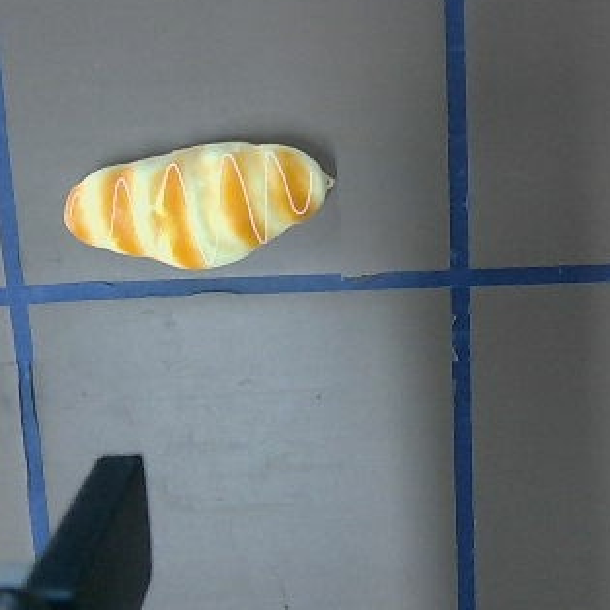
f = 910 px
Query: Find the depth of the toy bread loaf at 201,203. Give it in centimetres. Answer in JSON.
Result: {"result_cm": 44.8}
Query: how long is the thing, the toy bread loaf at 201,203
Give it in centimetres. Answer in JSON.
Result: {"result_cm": 13.5}
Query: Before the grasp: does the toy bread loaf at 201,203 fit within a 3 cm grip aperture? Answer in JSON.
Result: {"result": false}
